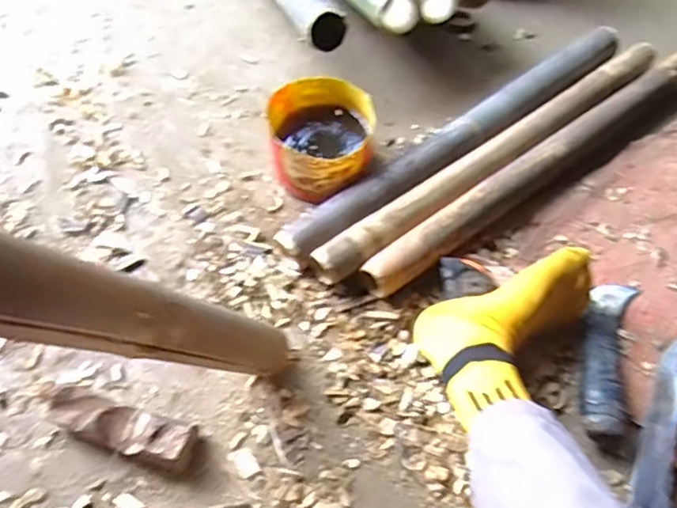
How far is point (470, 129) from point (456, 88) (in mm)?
226

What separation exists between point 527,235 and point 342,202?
0.240 metres

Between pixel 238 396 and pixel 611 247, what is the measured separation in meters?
0.490

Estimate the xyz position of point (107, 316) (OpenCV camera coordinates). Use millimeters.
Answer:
(-151, 41, 370)

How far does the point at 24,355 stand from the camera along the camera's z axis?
2.181 ft

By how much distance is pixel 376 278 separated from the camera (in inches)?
25.40

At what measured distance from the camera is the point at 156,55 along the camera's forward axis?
918 millimetres

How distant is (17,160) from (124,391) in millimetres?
402

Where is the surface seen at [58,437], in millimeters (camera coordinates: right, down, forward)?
(-305, 200, 619)

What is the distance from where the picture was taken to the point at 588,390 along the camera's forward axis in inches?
23.41

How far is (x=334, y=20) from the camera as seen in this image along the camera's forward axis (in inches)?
29.97

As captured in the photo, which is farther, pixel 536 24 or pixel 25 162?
pixel 536 24

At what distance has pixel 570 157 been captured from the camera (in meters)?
0.762

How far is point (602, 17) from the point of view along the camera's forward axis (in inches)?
40.28

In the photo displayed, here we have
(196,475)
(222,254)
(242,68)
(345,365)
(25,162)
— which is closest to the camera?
(196,475)

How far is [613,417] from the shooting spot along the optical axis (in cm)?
57.1

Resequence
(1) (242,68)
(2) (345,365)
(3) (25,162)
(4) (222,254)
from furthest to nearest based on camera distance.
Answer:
(1) (242,68)
(3) (25,162)
(4) (222,254)
(2) (345,365)

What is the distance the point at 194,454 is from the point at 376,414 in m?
0.196

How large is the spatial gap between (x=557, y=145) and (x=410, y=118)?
0.214 m

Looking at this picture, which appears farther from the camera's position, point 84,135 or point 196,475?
point 84,135

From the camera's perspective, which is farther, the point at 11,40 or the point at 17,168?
the point at 11,40

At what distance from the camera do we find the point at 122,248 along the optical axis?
2.397 feet

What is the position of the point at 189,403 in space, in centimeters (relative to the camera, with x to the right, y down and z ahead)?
(-16.7, 16.7, 63.5)
